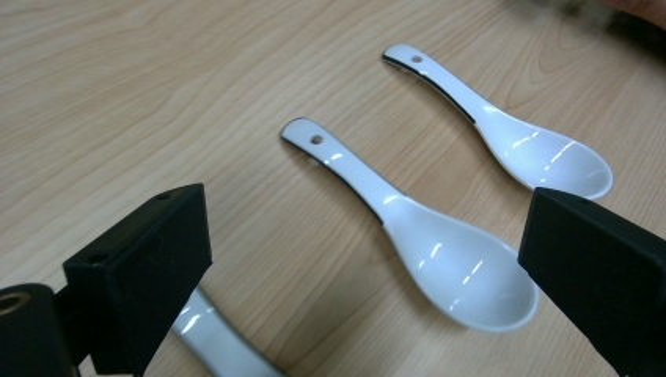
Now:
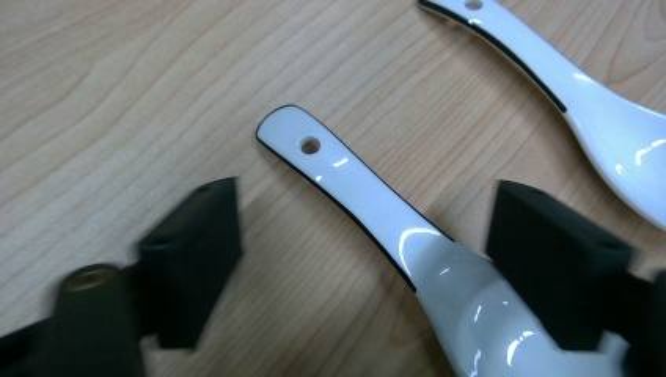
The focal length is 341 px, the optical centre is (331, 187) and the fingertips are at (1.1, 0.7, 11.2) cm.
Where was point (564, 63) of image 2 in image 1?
[476, 97]
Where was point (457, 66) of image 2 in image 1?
[408, 97]
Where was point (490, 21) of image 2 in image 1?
[428, 69]
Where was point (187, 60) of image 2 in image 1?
[234, 90]
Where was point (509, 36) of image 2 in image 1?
[440, 79]
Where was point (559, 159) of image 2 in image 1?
[476, 154]
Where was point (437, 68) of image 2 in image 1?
[395, 97]
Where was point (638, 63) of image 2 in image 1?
[525, 97]
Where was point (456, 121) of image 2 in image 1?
[408, 130]
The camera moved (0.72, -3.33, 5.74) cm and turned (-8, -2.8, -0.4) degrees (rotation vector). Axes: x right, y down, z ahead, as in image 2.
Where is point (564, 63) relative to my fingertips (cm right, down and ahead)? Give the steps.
Match in image 1: (476, 97)
Lens distortion: small
With the camera's turn undone = (476, 97) rotated by (8, 2.8, 0.4) degrees = (505, 42)
Parallax in x = 505 − 564 = -59 px
Pixels from centre = 505 − 331 = 174 px
Depth = (focal length × move right − pixels from centre × move ahead) ÷ parallax = (341 × 0.72 − 174 × 5.74) ÷ (-59) = (245.52 − 998.76) ÷ (-59) = -753.24 ÷ (-59) = 12.8 cm
Right of the camera ≈ 8.9 cm
Down from the camera ≈ -4.7 cm
Offset = (right, down, depth) − fingertips = (8.9, -4.7, 12.8) − (1.1, 0.7, 11.2) = (7.8, -5.4, 1.6) cm
Is that point where the fingertips would close? no
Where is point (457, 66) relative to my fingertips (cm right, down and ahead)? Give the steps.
Match in image 1: (408, 97)
Lens distortion: small
With the camera's turn undone = (408, 97) rotated by (8, 2.8, 0.4) degrees = (431, 43)
Parallax in x = 431 − 457 = -26 px
Pixels from centre = 431 − 331 = 100 px
Depth = (focal length × move right − pixels from centre × move ahead) ÷ parallax = (341 × 0.72 − 100 × 5.74) ÷ (-26) = (245.52 − 574) ÷ (-26) = -328.48 ÷ (-26) = 12.6 cm
Right of the camera = (x − centre x) × depth ÷ focal length = (457 − 331) × 12.6 ÷ 341 = 4.7 cm
Down from the camera = (y − centre y) × depth ÷ focal length = (66 − 187) × 12.6 ÷ 341 = -4.5 cm
Offset = (right, down, depth) − fingertips = (4.7, -4.5, 12.6) − (1.1, 0.7, 11.2) = (3.6, -5.2, 1.4) cm
Is that point where the fingertips would close? no
